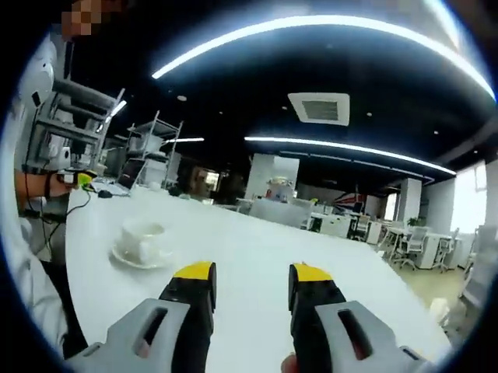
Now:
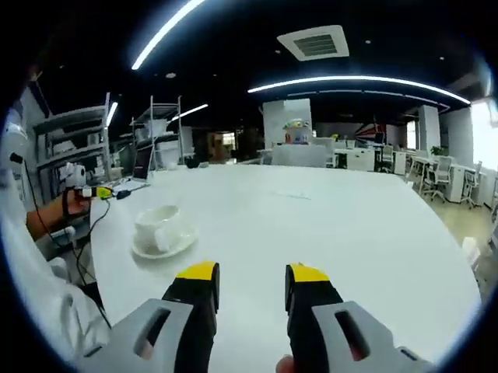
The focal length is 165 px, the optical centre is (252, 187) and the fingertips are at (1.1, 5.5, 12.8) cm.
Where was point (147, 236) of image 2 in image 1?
[129, 244]
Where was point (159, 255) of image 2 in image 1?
[137, 264]
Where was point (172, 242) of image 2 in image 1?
[151, 257]
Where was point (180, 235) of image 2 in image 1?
[159, 252]
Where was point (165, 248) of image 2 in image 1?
[145, 260]
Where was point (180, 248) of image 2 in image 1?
[157, 264]
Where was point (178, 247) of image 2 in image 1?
[155, 263]
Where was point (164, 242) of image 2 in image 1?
[145, 255]
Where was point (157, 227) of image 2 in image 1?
[141, 239]
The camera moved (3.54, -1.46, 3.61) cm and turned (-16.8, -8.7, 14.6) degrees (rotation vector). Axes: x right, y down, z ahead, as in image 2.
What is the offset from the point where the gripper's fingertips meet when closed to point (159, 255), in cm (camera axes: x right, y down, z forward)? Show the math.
In image 1: (137, 264)
Lens distortion: too large to triangulate
Depth by eye ≈ 24.7 cm
Right of the camera ≈ -16.8 cm
Down from the camera ≈ 12.3 cm
Offset = (right, down, depth) − fingertips = (-16.8, 12.3, 24.7) − (1.1, 5.5, 12.8) = (-17.9, 6.8, 11.9) cm
If I closed now, would that point be between the fingertips? no
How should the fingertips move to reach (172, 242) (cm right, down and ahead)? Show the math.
In image 1: (151, 257)
Lens distortion: too large to triangulate
Depth by eye ≈ 28.1 cm
Right of the camera ≈ -15.6 cm
Down from the camera ≈ 10.7 cm
Offset = (right, down, depth) − fingertips = (-15.6, 10.7, 28.1) − (1.1, 5.5, 12.8) = (-16.7, 5.2, 15.3) cm
If I closed now, would that point be between the fingertips? no
